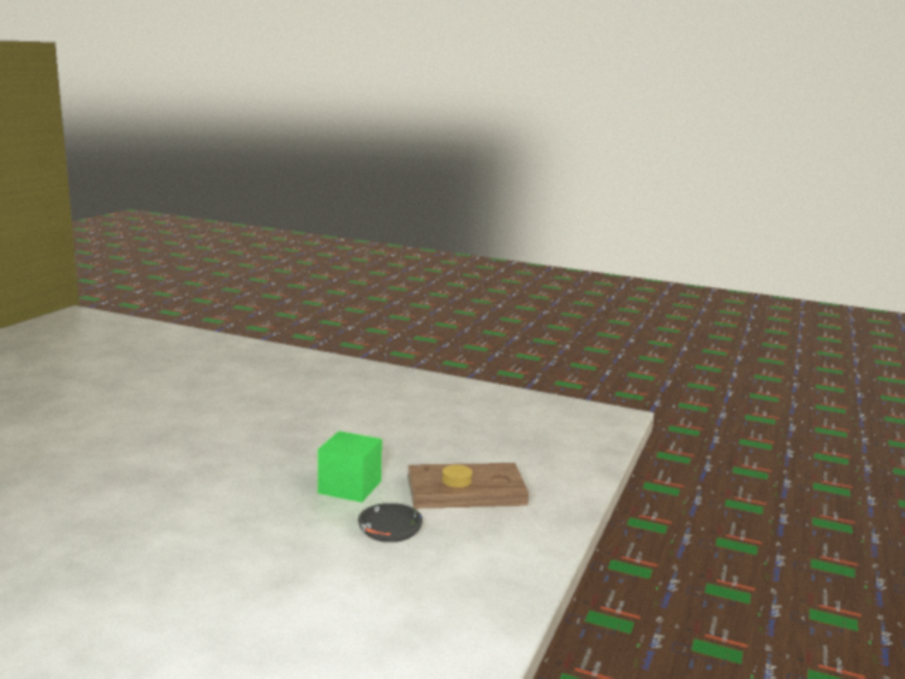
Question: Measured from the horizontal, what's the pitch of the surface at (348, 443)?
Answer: 0 degrees.

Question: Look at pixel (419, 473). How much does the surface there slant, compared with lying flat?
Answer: 0 degrees.

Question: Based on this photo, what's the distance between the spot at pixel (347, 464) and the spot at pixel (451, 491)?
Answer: 125 mm.

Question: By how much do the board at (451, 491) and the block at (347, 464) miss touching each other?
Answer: 33 mm.

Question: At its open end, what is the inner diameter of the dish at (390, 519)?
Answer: 63 mm.

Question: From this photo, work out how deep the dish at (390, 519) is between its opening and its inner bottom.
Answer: 9 mm.

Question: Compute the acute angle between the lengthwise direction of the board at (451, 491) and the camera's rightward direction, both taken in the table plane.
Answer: 8 degrees.

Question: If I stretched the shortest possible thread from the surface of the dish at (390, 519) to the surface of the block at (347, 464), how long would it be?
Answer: 29 mm.

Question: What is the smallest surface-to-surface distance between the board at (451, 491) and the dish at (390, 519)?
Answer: 15 mm.

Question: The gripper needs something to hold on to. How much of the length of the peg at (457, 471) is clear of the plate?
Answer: 12 mm.

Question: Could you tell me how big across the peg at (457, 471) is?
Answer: 35 mm.

